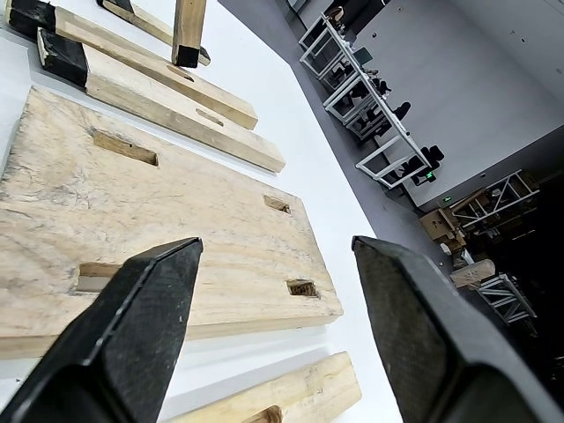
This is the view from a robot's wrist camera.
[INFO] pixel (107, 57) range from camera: 210 mm.
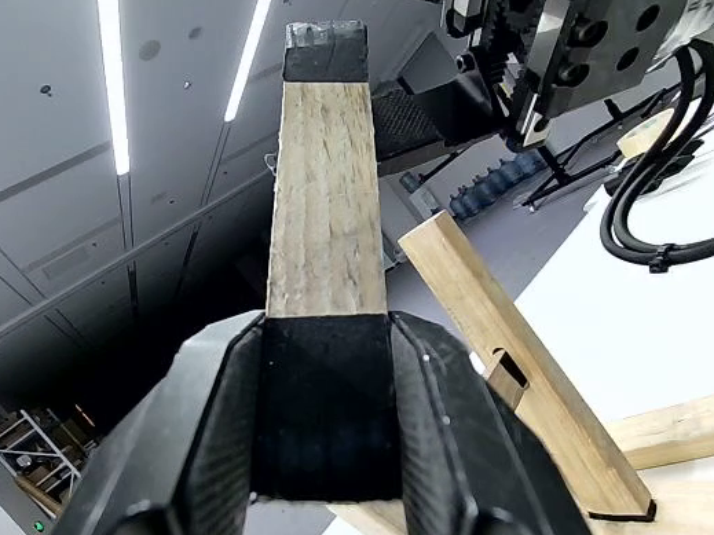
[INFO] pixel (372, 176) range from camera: 116 mm.
